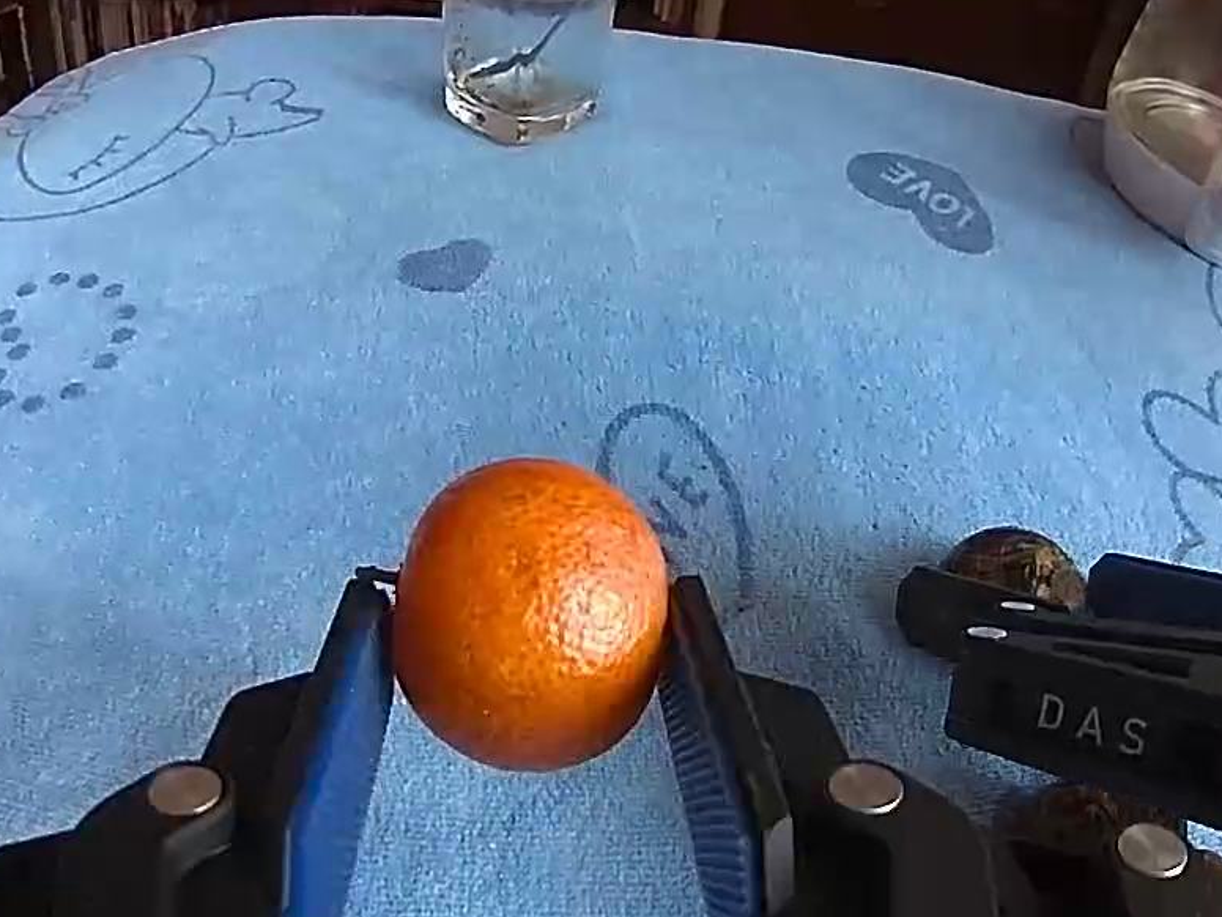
- Can I get the width of the tangerine at column 529, row 601? Give it in centimeters.
- 3 cm
